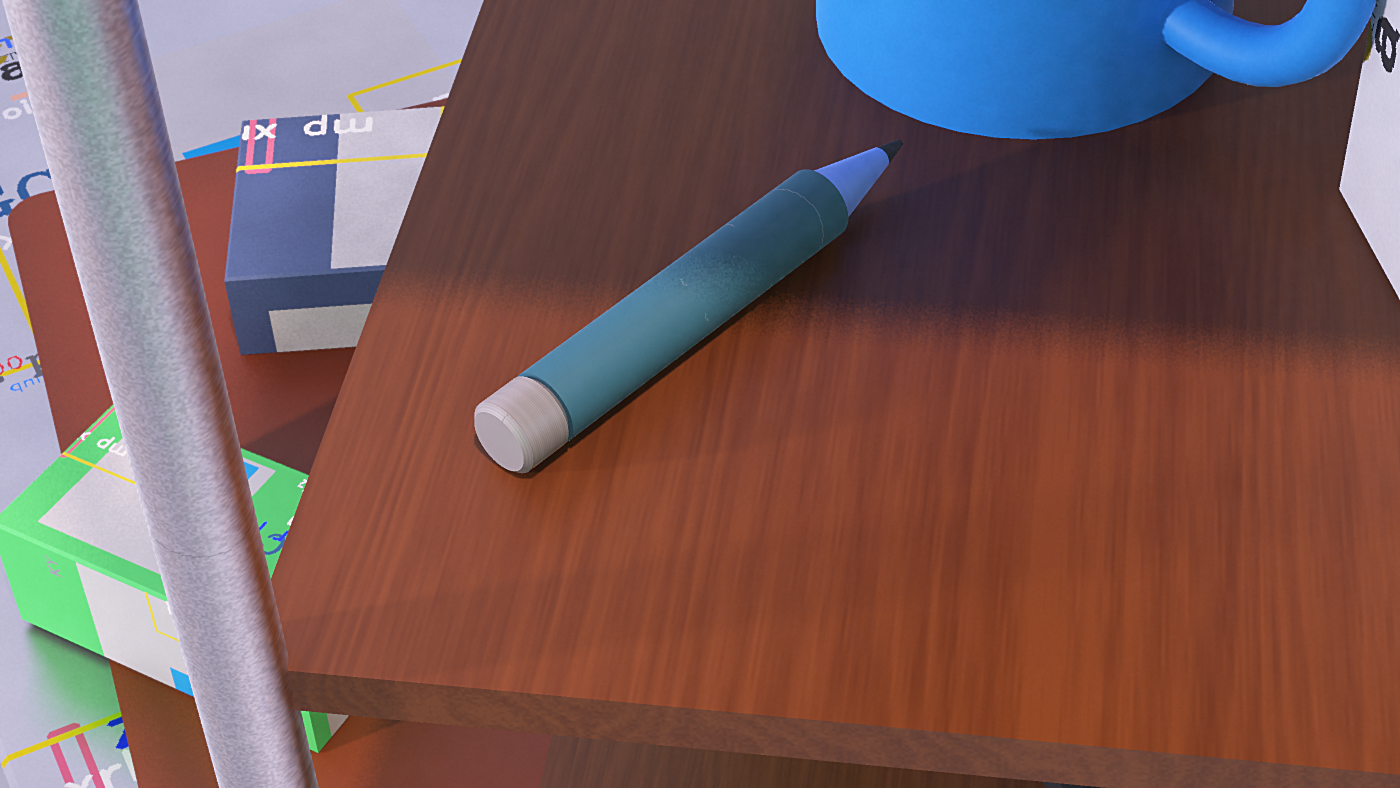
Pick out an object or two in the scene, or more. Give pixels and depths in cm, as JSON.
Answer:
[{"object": "marker", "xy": [672, 311], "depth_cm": 37.2}]

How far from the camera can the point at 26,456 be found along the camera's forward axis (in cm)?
67.2

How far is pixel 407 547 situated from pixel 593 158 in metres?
0.093

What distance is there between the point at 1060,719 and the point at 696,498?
0.065 metres

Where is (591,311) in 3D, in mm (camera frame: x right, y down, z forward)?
(-17, -13, 390)

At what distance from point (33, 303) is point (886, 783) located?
0.304 meters

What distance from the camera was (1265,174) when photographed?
0.409 m

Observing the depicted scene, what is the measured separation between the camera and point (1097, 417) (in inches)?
14.49

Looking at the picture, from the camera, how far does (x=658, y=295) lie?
37.3cm

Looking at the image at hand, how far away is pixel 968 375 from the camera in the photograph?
0.376 m

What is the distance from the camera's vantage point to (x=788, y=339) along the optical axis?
383 mm

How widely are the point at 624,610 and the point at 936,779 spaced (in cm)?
24.2

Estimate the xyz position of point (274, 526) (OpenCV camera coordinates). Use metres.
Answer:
(-0.104, 0.032, 0.596)

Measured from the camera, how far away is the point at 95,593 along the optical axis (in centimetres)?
59.6

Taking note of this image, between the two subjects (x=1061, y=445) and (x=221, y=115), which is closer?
(x=1061, y=445)

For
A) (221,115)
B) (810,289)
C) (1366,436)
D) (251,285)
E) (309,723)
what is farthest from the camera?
(221,115)

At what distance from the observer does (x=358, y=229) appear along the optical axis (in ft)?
2.264

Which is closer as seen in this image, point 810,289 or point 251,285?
point 810,289
